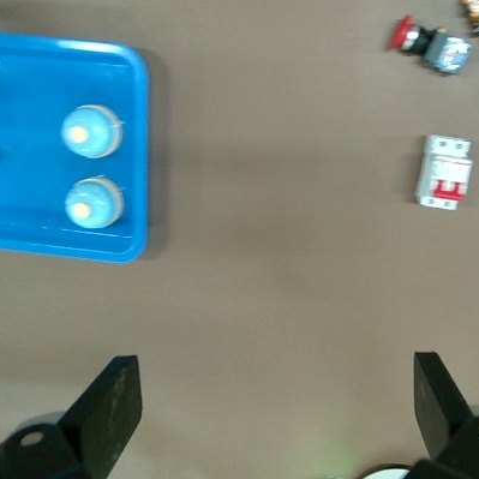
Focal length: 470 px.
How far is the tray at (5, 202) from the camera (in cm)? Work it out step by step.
Actual size ≈ 26.1 cm
Opposite edges: (24, 249), (41, 38)
Size in the image = sqrt((41 - 24)^2 + (249 - 38)^2) = 212 px
Distance = focal length * actual size / size in the image = 470 * 26.1 / 212 = 57.9 cm
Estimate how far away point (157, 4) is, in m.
0.530
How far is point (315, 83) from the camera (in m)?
0.535
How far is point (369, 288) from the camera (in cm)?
58.7
